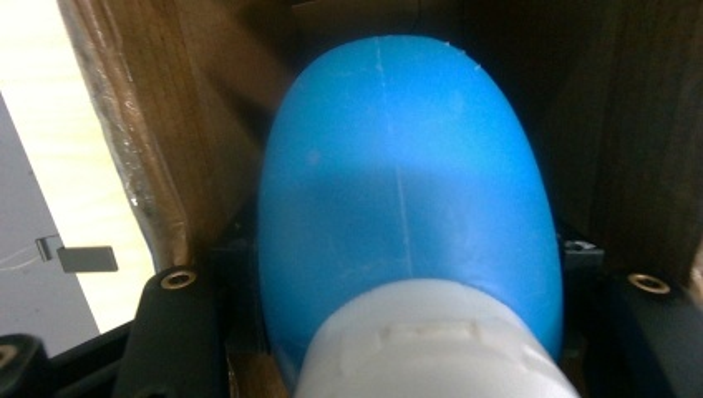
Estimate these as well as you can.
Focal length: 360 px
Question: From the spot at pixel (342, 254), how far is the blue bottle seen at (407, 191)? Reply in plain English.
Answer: That's roughly 0.017 m.

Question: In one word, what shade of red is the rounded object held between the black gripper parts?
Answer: Blue

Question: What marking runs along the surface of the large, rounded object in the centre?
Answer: A thin, pale line runs lengthwise along its surface.

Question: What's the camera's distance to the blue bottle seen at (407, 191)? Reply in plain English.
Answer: The blue bottle seen at (407, 191) sits about 0.069 m away.

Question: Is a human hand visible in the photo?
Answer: No, there is no human hand visible in the photo.

